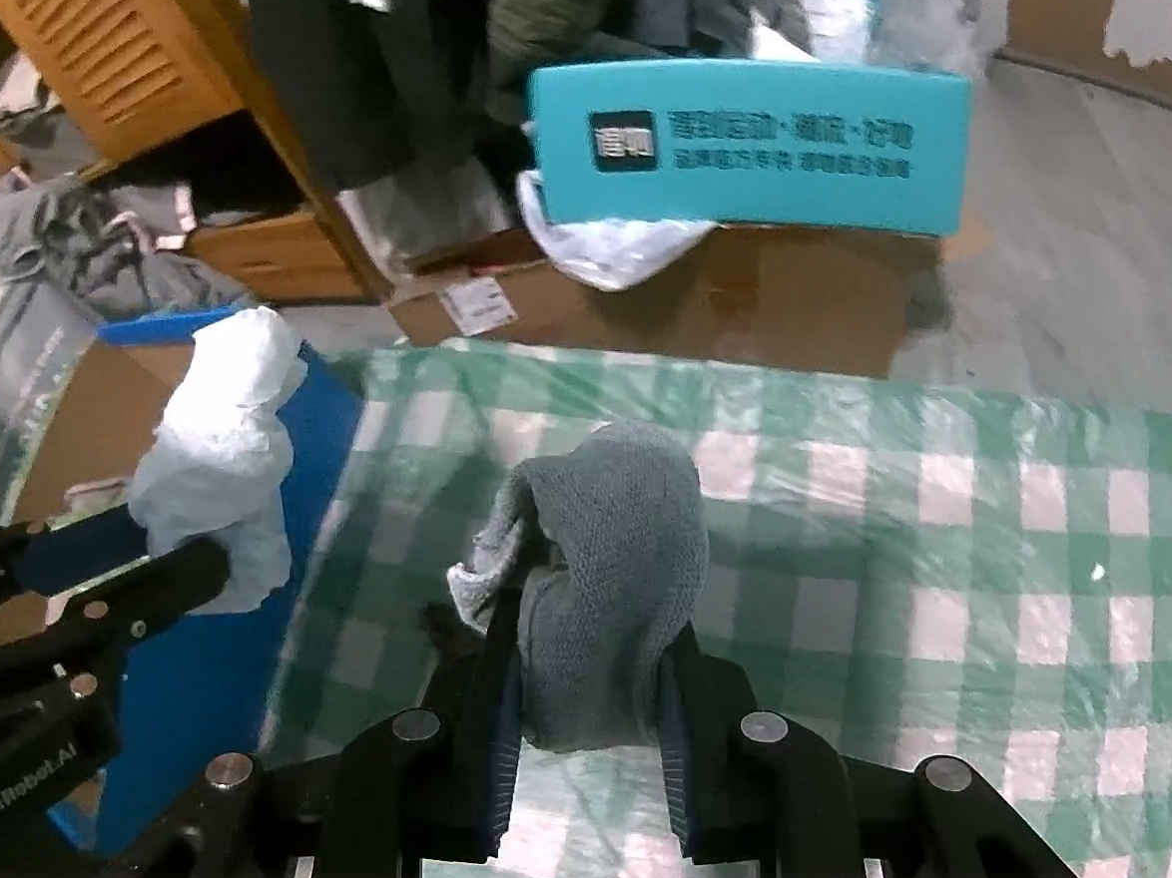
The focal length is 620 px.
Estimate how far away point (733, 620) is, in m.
0.286
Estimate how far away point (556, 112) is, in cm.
42.6
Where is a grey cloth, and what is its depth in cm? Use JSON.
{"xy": [601, 534], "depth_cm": 10.2}
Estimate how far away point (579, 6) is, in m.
0.367
